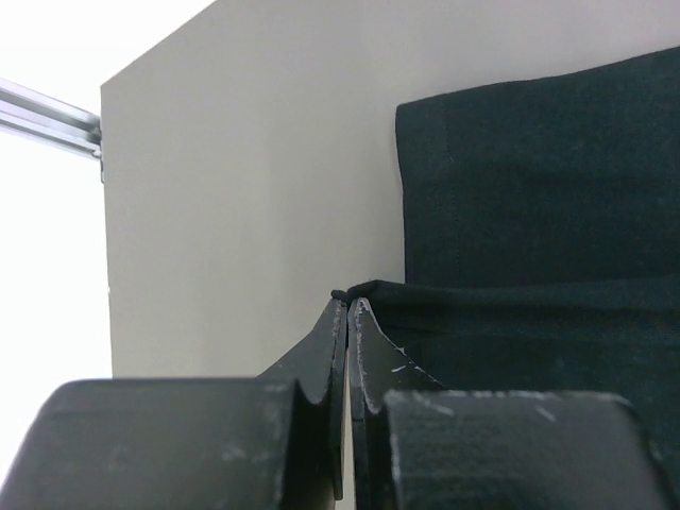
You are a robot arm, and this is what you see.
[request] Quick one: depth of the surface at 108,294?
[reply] Close to 30.3 cm.
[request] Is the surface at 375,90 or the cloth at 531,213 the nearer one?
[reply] Should be the cloth at 531,213.
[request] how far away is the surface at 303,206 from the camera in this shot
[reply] Roughly 22.3 cm.
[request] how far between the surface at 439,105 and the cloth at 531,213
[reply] Roughly 6.4 cm in a straight line.
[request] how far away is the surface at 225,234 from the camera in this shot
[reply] It's roughly 25.0 cm from the lens.
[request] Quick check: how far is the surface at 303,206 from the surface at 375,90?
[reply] roughly 7.0 cm
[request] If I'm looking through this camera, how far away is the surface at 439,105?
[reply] Looks like 18.9 cm.
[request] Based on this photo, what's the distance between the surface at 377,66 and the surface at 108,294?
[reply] About 24.6 cm.
